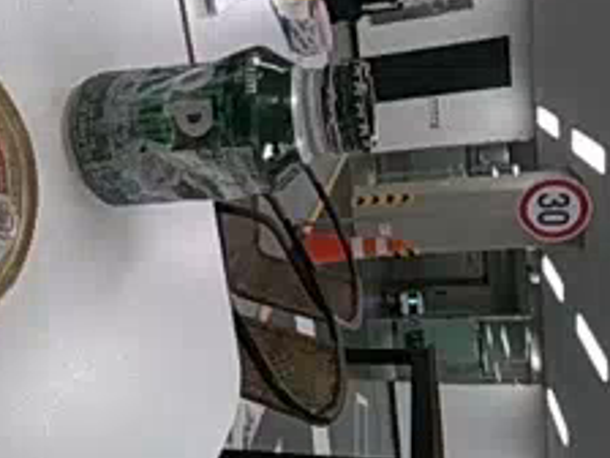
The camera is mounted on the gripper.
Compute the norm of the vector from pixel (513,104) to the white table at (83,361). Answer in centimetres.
The distance is about 820.2 centimetres.
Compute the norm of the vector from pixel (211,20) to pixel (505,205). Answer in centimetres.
The distance is about 394.7 centimetres.
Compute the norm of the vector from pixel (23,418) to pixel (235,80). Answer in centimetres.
The distance is about 15.5 centimetres.
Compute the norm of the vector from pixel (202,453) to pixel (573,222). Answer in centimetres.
The distance is about 437.9 centimetres.
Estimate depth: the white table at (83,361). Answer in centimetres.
It's about 25.4 centimetres away.
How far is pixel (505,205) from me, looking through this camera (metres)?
Pixel (505,205) sits about 4.440 metres away.
